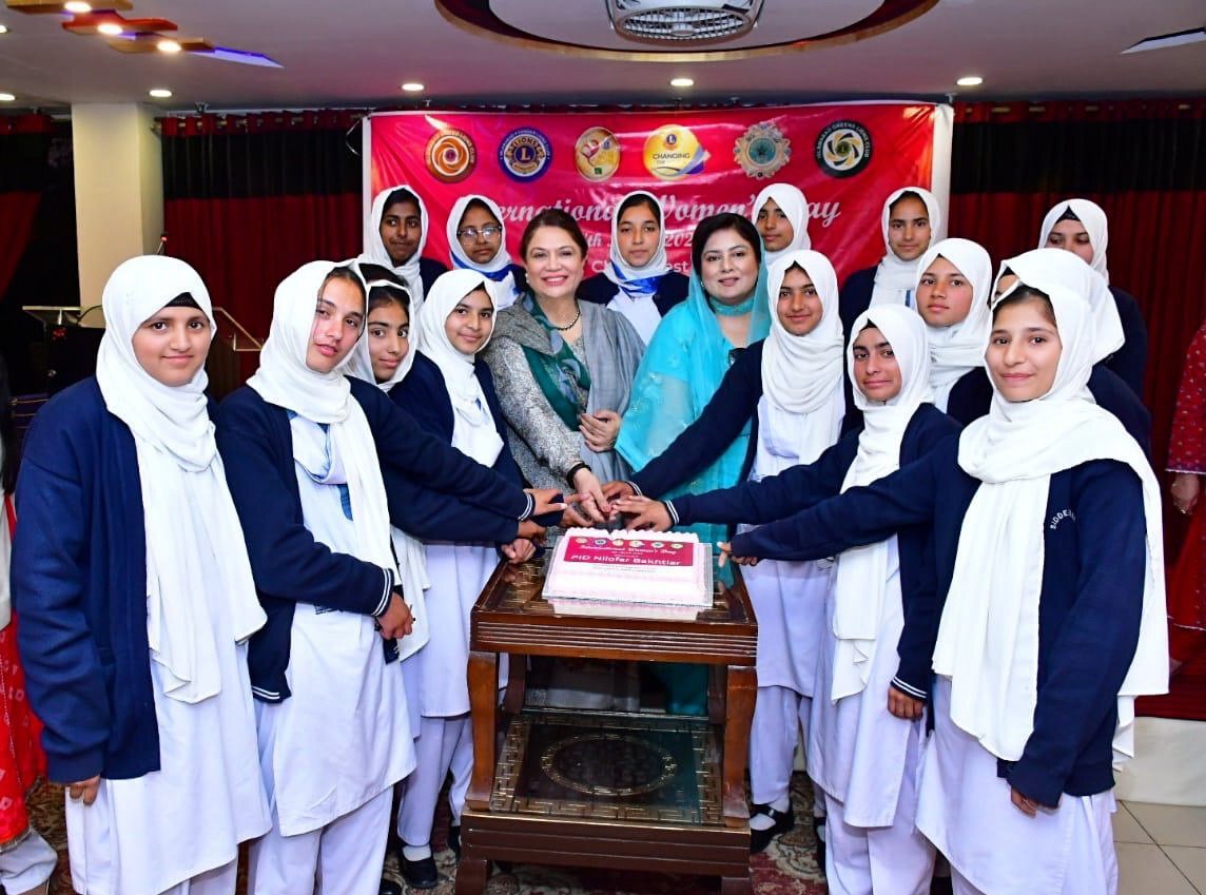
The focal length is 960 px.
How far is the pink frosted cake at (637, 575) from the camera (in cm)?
188.9
